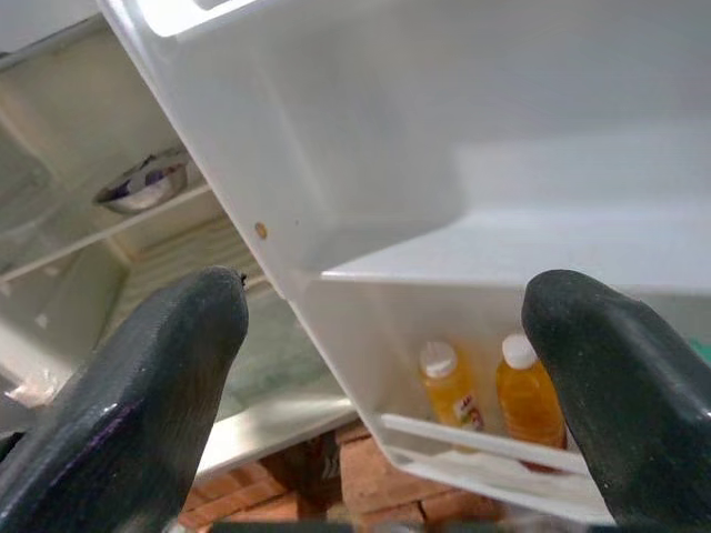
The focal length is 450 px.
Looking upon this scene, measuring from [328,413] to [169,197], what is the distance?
429 millimetres

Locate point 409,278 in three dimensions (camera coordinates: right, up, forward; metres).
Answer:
(0.041, -0.006, 0.349)

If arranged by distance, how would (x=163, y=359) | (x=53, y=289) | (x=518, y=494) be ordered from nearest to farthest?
(x=163, y=359) → (x=518, y=494) → (x=53, y=289)

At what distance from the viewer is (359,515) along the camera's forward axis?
2.391 feet

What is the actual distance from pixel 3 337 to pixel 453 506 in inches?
27.56

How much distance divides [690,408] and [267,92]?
1.105 ft

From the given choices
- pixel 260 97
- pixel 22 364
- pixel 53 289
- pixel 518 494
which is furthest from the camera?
pixel 53 289

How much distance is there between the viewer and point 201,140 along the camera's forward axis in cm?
32.1

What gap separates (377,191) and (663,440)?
33.6cm

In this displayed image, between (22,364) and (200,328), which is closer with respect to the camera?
(200,328)

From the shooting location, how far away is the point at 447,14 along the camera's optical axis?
264 millimetres

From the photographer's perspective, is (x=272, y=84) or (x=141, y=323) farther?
(x=272, y=84)

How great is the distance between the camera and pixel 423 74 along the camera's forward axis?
0.298m

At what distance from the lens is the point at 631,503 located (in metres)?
0.070

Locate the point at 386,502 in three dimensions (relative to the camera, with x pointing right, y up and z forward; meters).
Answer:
(0.047, -0.370, 0.713)

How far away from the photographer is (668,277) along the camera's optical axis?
0.266 metres

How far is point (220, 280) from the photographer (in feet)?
0.290

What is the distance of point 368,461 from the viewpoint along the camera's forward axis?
0.727 metres

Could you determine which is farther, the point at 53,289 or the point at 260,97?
the point at 53,289

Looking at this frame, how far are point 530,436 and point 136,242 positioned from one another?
0.764 metres

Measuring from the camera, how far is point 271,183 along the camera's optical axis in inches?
14.58

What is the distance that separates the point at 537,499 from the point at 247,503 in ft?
1.927

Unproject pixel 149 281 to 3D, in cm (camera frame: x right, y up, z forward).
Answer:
(-36.2, -1.9, 78.2)
